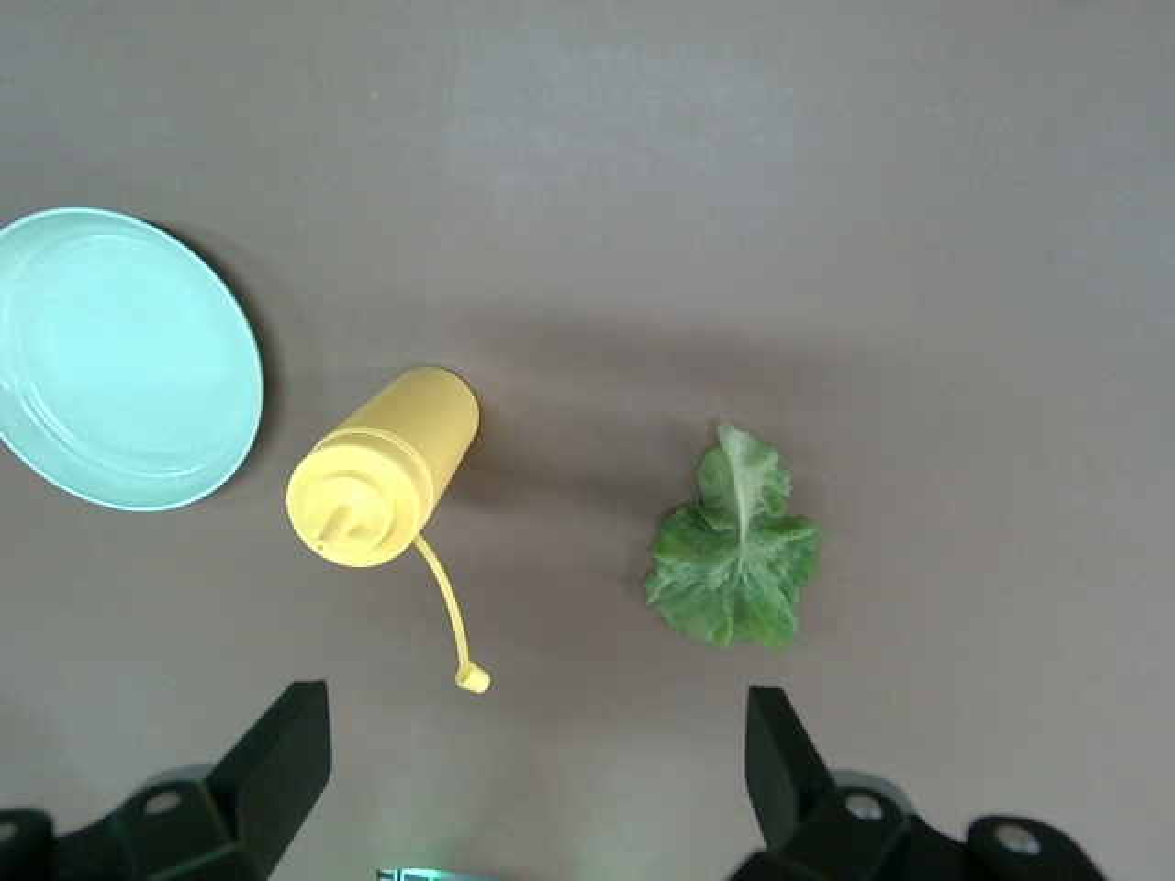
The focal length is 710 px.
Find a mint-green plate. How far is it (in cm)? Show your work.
Position in the image: (129, 347)
Edge pixels: (131, 219), (131, 509)
Apparent size = 509 - 219 = 290 px
Actual size ≈ 19.6 cm
Distance = focal length * actual size / apparent size = 710 * 19.6 / 290 = 48.0 cm
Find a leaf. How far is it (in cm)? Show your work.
Position in the image: (731, 558)
Edge pixels: (672, 514), (814, 573)
Apparent size = sqrt((814 - 672)^2 + (573 - 514)^2) = 154 px
Actual size ≈ 11.0 cm
Distance = focal length * actual size / apparent size = 710 * 11.0 / 154 = 50.7 cm
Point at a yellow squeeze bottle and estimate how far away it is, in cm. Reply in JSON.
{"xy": [364, 490], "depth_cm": 31.0}
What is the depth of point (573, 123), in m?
0.42
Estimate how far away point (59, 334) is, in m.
0.47
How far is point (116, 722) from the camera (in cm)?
57.6
